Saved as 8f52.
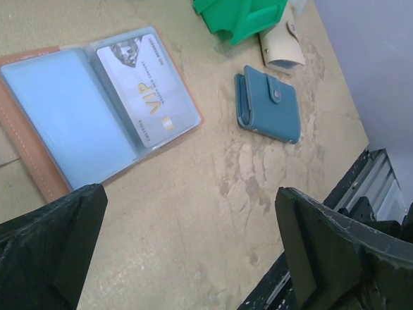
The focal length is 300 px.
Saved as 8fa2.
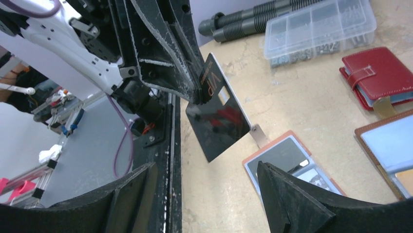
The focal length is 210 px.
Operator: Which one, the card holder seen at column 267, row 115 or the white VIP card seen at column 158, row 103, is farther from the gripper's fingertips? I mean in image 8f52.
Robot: the card holder
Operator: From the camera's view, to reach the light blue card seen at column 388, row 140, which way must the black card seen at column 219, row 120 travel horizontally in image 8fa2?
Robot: right
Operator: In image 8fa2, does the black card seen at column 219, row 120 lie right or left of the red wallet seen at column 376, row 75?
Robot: left
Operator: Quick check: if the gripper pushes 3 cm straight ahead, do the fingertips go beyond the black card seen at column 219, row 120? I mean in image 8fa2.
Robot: yep
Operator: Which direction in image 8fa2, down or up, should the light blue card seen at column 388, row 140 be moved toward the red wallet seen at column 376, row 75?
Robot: up
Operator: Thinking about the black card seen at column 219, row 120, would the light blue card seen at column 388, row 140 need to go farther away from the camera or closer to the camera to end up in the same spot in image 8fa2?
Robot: closer
